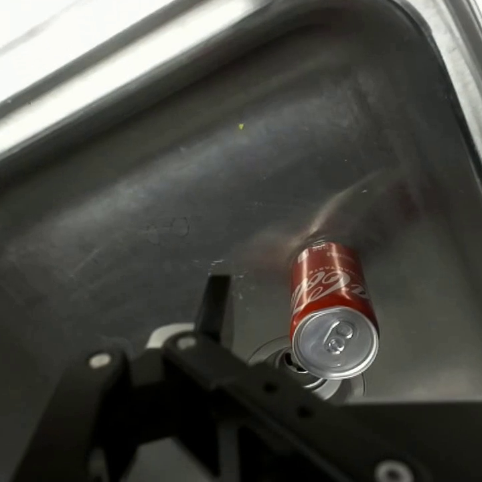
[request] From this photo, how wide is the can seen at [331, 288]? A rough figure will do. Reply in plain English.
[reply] Just about 5 centimeters.
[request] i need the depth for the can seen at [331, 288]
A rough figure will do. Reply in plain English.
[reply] About 32 centimeters.
